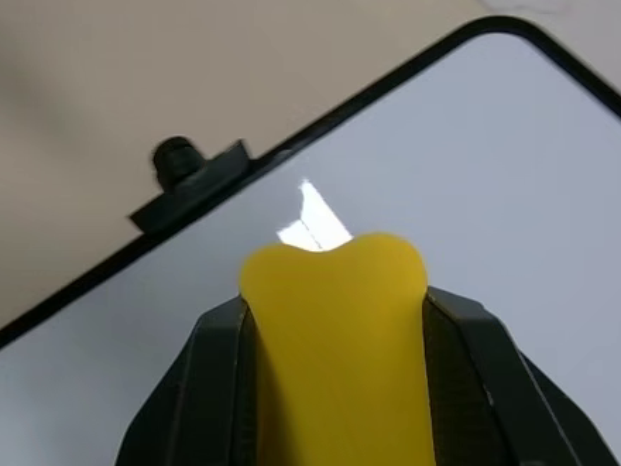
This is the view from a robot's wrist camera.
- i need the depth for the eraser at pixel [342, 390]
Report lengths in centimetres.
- 8.8 cm
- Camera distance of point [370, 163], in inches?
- 5.1 in
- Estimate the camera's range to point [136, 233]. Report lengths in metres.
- 0.132 m
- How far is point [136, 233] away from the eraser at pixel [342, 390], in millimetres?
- 69 mm
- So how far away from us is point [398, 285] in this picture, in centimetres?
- 9.6 cm
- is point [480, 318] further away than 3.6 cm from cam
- yep
